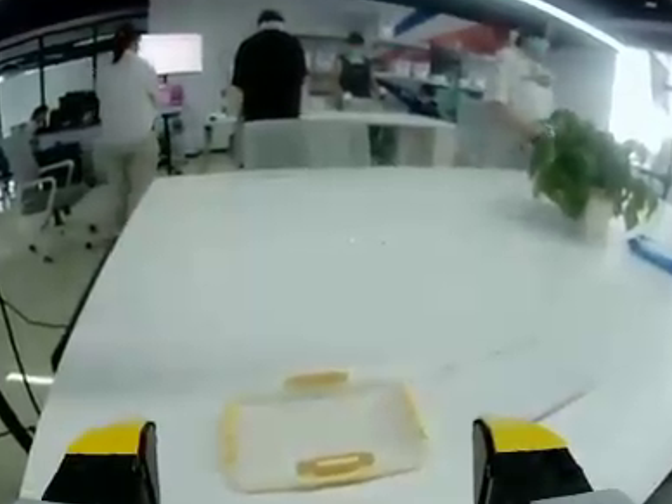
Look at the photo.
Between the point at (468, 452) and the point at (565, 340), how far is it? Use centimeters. 25.1
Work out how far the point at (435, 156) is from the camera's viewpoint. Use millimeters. 2788
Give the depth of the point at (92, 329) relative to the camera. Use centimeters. 41.6
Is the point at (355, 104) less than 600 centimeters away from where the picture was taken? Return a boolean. true
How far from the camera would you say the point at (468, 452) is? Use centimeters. 28.9
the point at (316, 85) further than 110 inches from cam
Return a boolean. true
